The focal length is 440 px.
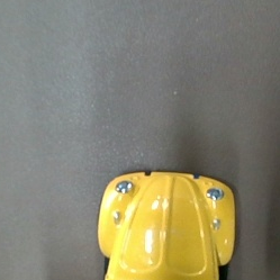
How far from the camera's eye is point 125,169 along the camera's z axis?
16.7 cm

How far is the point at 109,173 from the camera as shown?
0.17 meters

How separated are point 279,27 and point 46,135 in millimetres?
95

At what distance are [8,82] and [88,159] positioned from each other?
0.04 metres

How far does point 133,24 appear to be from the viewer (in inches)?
6.45

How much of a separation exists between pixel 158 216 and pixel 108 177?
3.3 cm

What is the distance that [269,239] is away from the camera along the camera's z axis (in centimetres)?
16.1

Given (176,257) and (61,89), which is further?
(61,89)

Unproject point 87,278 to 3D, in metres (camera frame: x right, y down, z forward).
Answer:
(-0.020, 0.053, 0.171)

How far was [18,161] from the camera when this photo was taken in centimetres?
17.2

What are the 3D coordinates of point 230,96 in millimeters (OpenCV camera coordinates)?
(34, -16, 160)

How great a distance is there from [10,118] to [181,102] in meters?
0.06

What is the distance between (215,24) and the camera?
0.524ft

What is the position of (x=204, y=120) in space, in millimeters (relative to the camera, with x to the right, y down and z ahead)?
(24, -7, 162)

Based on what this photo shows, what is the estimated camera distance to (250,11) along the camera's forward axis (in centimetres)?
15.8

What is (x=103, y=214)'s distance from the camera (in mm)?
150

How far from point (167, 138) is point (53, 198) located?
0.160ft

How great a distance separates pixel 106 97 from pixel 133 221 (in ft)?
0.16

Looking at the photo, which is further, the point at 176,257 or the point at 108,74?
the point at 108,74

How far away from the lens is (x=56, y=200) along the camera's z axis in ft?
0.56
